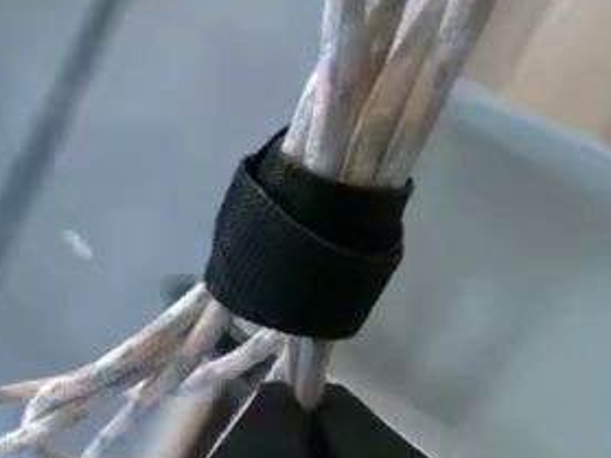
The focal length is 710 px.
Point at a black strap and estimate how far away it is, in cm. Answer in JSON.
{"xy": [305, 246], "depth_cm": 8.5}
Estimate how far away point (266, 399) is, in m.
0.10
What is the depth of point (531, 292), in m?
0.34
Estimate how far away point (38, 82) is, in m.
1.88
